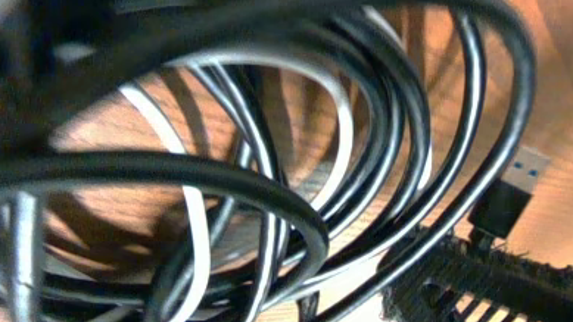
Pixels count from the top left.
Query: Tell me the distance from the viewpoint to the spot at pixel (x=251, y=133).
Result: 9.7 cm
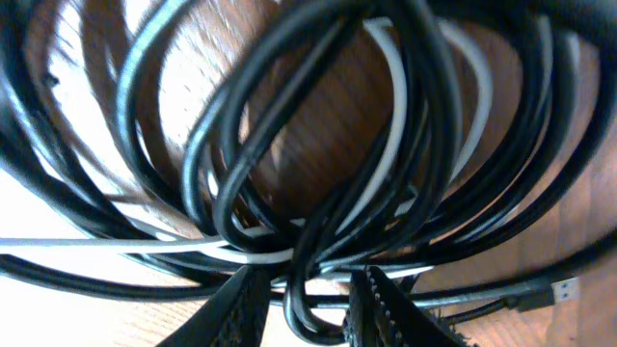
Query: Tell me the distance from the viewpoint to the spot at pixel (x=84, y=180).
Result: 8.2 cm
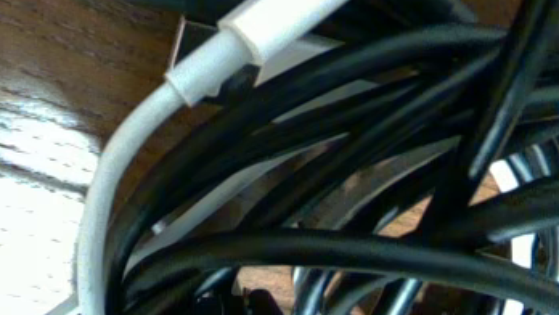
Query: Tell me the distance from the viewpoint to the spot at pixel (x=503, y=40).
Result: 7.0 cm
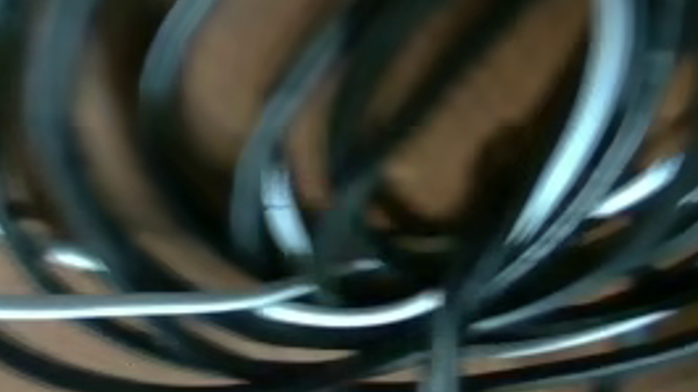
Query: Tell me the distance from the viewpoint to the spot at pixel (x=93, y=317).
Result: 14.6 cm
